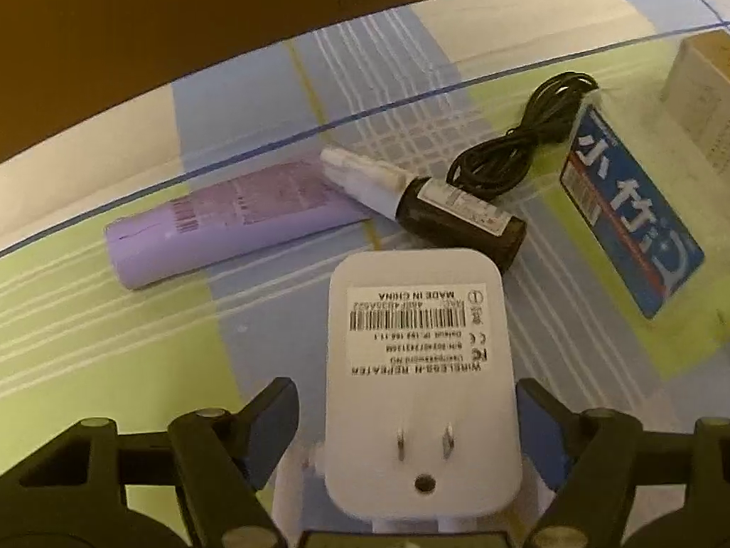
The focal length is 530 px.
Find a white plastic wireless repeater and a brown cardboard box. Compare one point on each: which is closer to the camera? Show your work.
White plastic wireless repeater: pixel (421, 425), depth ~ 13.0 cm
Brown cardboard box: pixel (55, 4), depth ~ 18.6 cm
Comparison: 13.0 < 18.6
Answer: white plastic wireless repeater
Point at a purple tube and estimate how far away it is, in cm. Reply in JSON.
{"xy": [279, 203], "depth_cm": 21.0}
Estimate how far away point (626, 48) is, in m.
0.28
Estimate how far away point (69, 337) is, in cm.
19.3
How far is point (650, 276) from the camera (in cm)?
18.3
